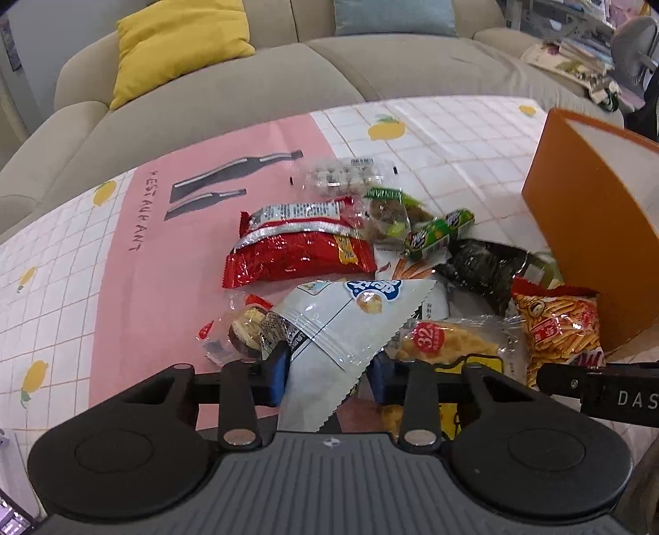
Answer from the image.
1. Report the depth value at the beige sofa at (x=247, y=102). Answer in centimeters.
49.5cm, roughly.
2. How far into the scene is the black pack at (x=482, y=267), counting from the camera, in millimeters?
It's 227mm away.
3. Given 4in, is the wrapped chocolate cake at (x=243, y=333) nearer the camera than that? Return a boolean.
false
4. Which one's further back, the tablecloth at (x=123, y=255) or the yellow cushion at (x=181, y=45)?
The yellow cushion, it's more distant.
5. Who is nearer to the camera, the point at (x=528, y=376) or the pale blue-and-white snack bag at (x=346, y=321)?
The pale blue-and-white snack bag at (x=346, y=321), by the look of it.
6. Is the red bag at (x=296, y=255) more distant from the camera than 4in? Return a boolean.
true
